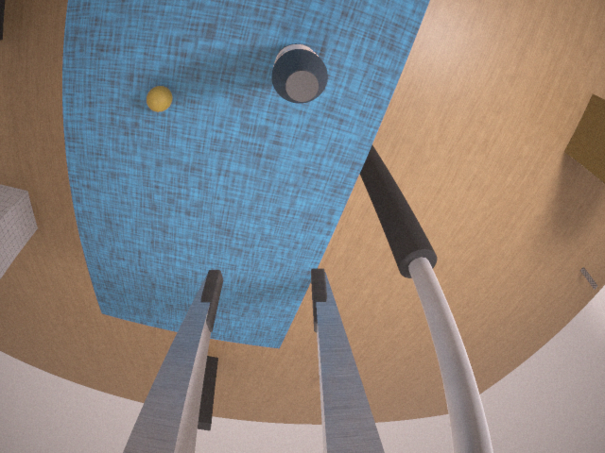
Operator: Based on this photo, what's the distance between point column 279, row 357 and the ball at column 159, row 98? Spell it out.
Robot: Two hundred fifty-six centimetres
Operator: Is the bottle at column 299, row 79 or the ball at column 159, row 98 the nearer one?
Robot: The bottle
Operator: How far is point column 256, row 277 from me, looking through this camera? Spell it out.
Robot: Sixty-five centimetres
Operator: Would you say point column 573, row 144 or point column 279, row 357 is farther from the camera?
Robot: Point column 279, row 357
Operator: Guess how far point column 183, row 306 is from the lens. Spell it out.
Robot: Seventy-one centimetres
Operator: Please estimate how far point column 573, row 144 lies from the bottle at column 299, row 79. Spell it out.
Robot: Two hundred two centimetres
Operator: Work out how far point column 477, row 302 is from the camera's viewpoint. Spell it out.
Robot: Two hundred twenty-six centimetres
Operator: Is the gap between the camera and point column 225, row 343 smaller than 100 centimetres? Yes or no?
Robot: No
